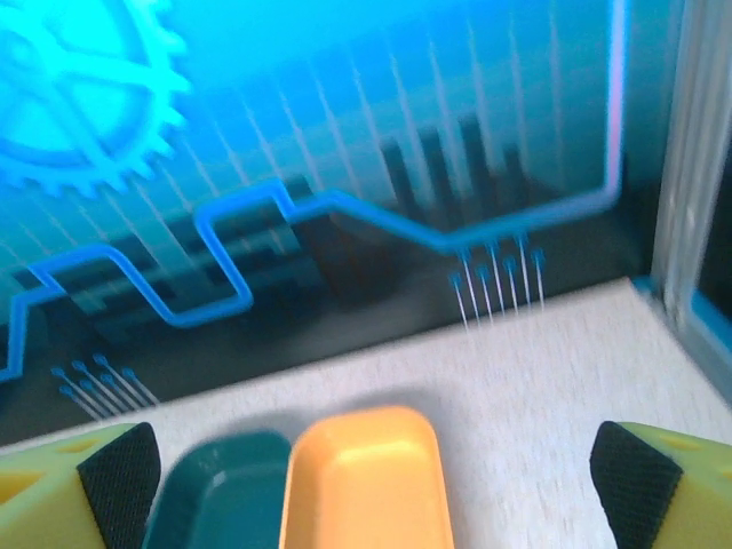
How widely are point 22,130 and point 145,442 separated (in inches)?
19.46

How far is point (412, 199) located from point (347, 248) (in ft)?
0.332

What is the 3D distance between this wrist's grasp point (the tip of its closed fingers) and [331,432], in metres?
0.454

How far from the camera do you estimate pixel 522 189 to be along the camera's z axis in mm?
520

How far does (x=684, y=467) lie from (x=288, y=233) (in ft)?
1.629

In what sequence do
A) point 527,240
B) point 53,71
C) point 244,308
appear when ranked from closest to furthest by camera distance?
point 53,71, point 527,240, point 244,308

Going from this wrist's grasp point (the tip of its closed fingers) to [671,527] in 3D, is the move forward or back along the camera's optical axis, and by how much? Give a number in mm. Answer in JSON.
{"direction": "back", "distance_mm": 23}

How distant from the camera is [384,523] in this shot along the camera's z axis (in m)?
0.470

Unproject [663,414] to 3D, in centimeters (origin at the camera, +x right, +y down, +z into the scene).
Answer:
(31.5, 14.4, 47.0)

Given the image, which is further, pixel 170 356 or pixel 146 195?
pixel 170 356

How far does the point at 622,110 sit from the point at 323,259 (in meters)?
0.371

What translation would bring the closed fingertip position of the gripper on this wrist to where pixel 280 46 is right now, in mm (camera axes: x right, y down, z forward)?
(-82, -249, 317)

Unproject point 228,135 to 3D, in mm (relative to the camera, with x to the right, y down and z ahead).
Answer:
(-144, -148, 459)

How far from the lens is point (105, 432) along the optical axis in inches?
3.28

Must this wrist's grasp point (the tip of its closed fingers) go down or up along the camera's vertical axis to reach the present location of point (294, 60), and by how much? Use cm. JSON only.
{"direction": "up", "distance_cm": 24.0}

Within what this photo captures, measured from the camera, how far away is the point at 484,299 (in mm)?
621

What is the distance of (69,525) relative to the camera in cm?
6.8

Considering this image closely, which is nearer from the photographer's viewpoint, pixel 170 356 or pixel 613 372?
pixel 613 372

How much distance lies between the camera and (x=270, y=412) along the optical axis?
2.071ft

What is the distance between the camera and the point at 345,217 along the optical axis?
0.528 metres

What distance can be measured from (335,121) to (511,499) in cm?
42.7

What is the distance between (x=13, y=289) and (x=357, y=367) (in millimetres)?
456

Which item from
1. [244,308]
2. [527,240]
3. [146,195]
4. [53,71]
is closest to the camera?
[53,71]

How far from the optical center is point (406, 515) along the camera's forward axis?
0.470 metres

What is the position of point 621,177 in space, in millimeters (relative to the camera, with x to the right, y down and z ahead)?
(295, -118, 516)

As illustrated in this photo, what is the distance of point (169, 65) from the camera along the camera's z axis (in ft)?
1.356

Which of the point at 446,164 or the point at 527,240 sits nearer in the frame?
the point at 446,164
